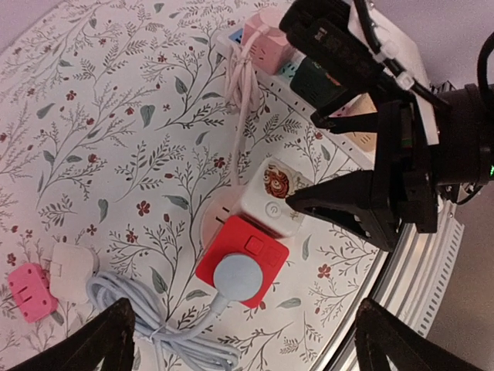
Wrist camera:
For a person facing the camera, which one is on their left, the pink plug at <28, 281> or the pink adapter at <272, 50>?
The pink adapter

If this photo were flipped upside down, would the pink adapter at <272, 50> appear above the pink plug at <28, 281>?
No

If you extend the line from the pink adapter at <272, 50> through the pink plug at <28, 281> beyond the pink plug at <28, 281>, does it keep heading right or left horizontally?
Left

